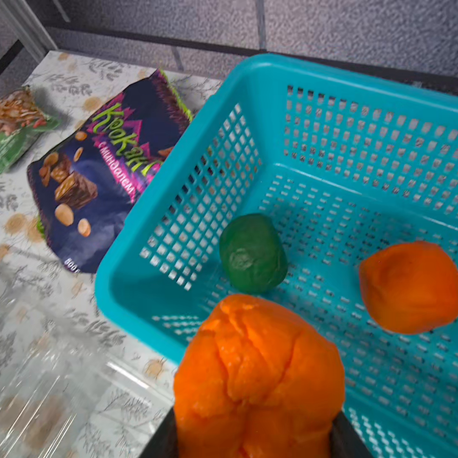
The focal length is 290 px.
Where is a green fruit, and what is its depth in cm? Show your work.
Location: (253, 257)
Edges: (222, 264), (281, 244)
Apparent span = sqrt((281 - 222)**2 + (264 - 244)**2) = 62 px
Actual span ~ 5.4 cm
Depth = focal length * actual span / apparent span = 290 * 5.4 / 62 = 25.3 cm
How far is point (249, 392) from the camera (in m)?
0.083
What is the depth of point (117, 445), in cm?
26.8
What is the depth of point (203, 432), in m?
0.080
